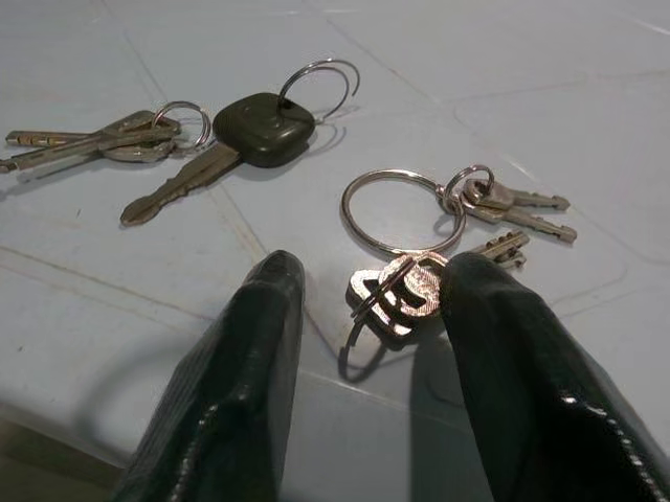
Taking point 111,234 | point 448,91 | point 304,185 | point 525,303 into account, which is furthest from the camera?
point 448,91

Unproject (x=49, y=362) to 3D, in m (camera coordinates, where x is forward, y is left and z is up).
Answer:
(0.098, 0.066, -0.027)

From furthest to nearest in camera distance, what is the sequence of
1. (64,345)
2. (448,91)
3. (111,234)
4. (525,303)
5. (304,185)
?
(448,91) → (304,185) → (111,234) → (64,345) → (525,303)

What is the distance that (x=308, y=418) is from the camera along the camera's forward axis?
93mm

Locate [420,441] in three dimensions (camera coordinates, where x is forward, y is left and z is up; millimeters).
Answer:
(91, -19, -42)

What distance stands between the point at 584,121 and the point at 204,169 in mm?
166

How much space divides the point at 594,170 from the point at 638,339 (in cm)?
7.6

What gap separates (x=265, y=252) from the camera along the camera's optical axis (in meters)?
0.13

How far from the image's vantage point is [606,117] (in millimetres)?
195

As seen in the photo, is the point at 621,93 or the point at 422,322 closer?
the point at 422,322

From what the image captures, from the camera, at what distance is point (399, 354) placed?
106mm

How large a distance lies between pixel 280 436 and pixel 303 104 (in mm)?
144

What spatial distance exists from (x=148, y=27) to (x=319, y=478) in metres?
0.23

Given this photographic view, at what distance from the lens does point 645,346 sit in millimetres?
113

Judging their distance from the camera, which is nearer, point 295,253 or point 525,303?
point 525,303

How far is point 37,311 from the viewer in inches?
4.23

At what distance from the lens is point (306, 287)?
0.391ft

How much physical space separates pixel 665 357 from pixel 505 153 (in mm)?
88

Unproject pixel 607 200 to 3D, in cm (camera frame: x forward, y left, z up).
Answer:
(15.2, -9.8, 1.6)

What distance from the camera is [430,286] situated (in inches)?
4.70

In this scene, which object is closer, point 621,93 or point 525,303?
point 525,303

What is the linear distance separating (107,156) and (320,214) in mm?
79

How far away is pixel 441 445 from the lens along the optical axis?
9.1cm
